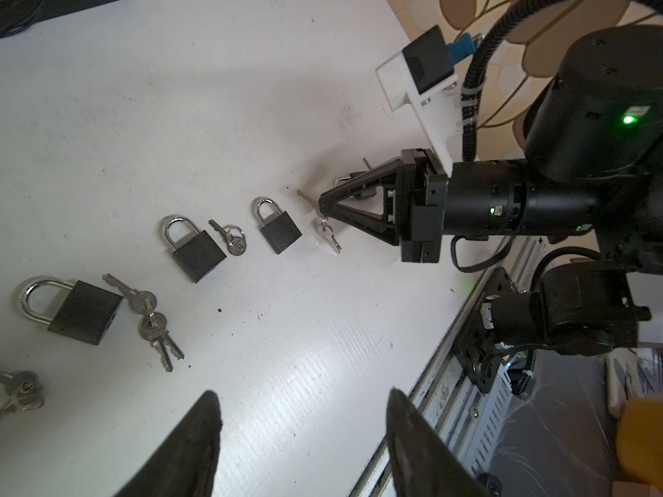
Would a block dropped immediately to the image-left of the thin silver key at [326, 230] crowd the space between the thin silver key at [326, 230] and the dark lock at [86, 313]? yes
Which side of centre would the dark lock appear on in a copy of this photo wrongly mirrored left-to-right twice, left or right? left
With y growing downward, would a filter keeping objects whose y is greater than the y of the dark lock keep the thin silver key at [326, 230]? no
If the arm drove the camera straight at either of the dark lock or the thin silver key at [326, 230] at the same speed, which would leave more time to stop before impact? the thin silver key
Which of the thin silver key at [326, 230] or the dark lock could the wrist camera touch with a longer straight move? the thin silver key
